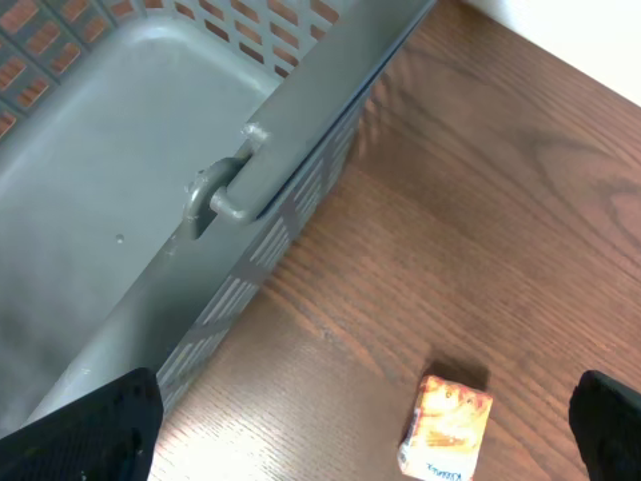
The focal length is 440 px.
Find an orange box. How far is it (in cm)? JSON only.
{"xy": [441, 446], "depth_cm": 32.2}
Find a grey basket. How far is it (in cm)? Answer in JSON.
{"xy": [108, 251], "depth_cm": 35.9}
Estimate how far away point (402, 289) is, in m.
0.375
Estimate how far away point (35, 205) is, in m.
0.362
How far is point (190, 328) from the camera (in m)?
0.157
